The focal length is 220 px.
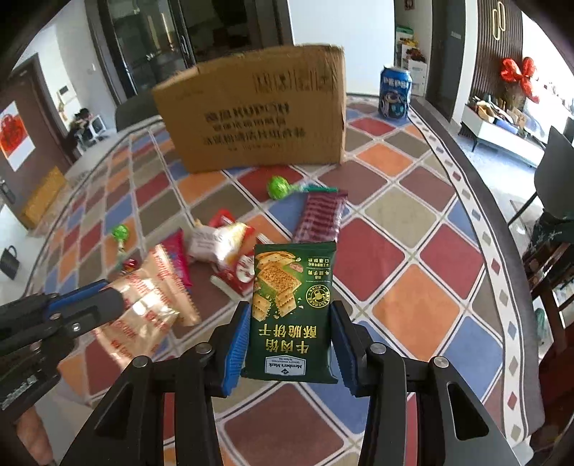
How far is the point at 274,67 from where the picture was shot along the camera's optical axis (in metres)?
0.167

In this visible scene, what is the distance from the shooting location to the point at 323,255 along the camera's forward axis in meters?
0.128

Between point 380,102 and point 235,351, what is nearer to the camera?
point 235,351

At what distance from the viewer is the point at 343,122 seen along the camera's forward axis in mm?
217

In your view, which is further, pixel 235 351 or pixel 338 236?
pixel 338 236

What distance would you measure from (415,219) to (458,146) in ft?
0.803

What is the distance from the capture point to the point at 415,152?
11.18 inches

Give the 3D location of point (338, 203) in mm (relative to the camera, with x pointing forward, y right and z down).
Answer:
(227, 51, -46)

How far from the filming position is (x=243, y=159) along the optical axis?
280 millimetres

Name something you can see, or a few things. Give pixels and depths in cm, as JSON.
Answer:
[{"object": "blue Pepsi can", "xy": [395, 91], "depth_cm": 29.8}, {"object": "green cracker packet", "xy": [292, 308], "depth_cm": 11.2}, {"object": "table", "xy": [371, 257], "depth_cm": 19.5}]

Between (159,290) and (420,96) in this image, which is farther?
(420,96)

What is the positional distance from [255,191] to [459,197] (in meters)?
0.269

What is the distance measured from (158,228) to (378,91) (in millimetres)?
636

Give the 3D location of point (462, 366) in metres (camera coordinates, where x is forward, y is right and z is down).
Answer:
(0.123, 0.146, 0.101)

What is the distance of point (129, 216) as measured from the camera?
0.914 ft

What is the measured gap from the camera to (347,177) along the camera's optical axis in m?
0.260

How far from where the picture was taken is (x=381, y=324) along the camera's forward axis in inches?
6.28

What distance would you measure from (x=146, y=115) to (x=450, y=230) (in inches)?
43.36
